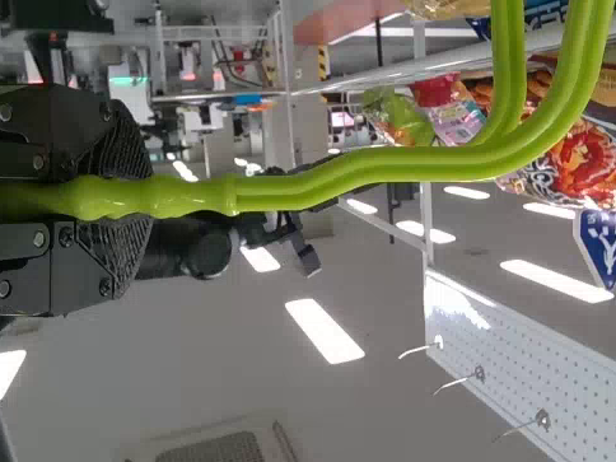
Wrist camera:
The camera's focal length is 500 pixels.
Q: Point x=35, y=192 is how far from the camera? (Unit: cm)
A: 12.8 centimetres.
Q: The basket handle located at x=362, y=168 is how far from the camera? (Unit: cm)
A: 15.1 centimetres.
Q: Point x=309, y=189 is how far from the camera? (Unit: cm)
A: 15.0 centimetres.
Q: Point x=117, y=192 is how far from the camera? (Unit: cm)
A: 13.6 centimetres.
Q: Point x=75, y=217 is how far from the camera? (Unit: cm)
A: 13.4 centimetres.
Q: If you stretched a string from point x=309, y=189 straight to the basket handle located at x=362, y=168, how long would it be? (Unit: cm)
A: That's roughly 1.7 centimetres.
